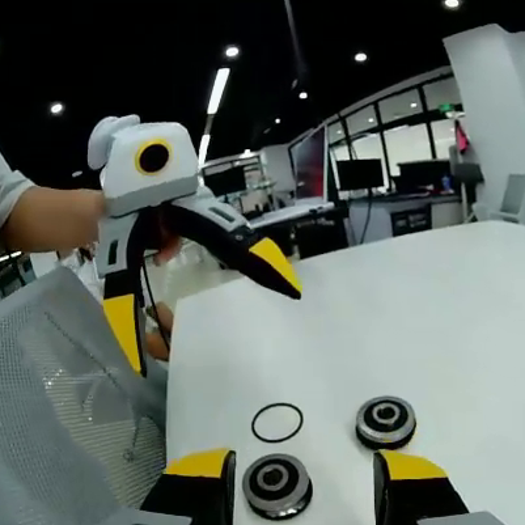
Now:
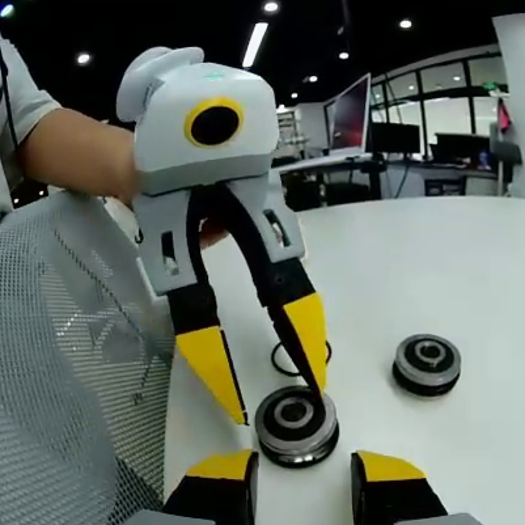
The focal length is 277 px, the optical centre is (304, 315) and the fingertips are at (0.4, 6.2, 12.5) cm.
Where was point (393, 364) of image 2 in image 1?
[355, 427]
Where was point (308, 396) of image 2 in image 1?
[283, 462]
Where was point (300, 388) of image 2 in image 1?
[276, 456]
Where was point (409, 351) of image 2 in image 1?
[367, 415]
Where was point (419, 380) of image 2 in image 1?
[379, 439]
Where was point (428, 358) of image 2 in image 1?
[385, 419]
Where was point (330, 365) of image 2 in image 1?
[301, 433]
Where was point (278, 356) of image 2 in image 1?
[257, 425]
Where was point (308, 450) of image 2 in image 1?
[289, 505]
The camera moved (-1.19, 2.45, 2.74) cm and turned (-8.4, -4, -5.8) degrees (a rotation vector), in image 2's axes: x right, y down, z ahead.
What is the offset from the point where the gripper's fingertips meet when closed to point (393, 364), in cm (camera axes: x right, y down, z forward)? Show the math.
Match in image 1: (355, 427)
Lens distortion: small
With the camera's turn undone = (355, 427) rotated by (8.4, 4, 5.8) degrees = (363, 389)
Parallax in x = 363 - 393 = -30 px
Pixels from centre = 363 - 304 = 59 px
Depth = (focal length * move right - pixels from centre * move ahead) / parallax = (277 * (-1.19) - 59 * 2.74) / (-30) = (-329.63 - 161.66) / (-30) = -491.29 / (-30) = 16.4 cm
Right of the camera ≈ 5.5 cm
Down from the camera ≈ 3.1 cm
Offset = (right, down, depth) - fingertips = (5.5, 3.1, 16.4) - (0.4, 6.2, 12.5) = (5.1, -3.1, 3.9) cm
Between the fingers? no
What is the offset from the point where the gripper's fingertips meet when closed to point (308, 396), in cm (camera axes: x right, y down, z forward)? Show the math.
Match in image 1: (283, 462)
Lens distortion: too large to triangulate
Depth ≈ 14.1 cm
Right of the camera = (x - centre x) * depth / focal length = (308 - 304) * 14.1 / 277 = 0.2 cm
Down from the camera = (y - centre y) * depth / focal length = (396 - 315) * 14.1 / 277 = 4.1 cm
Offset = (right, down, depth) - fingertips = (0.2, 4.1, 14.1) - (0.4, 6.2, 12.5) = (-0.2, -2.1, 1.6) cm
Between the fingers? no
